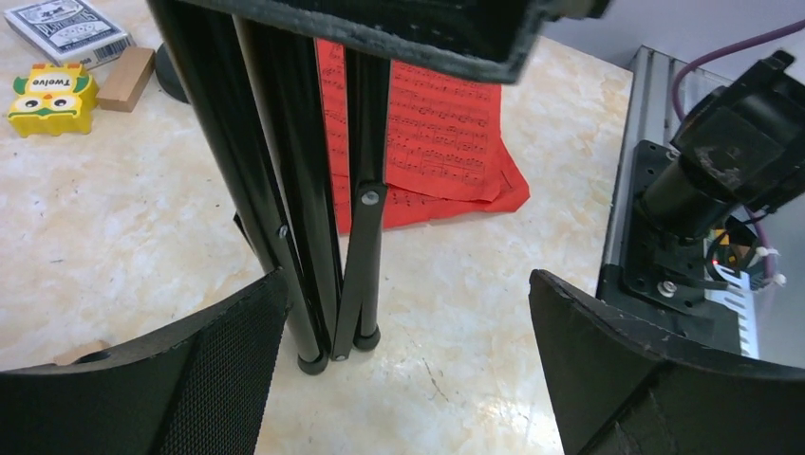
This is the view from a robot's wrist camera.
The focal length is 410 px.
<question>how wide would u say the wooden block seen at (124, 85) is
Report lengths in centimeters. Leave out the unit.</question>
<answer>3.0</answer>
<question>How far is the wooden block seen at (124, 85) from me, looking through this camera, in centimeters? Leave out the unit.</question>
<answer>35.6</answer>
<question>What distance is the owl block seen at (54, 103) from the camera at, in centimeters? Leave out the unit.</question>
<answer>32.5</answer>
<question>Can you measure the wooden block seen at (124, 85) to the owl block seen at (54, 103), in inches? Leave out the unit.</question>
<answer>2.1</answer>
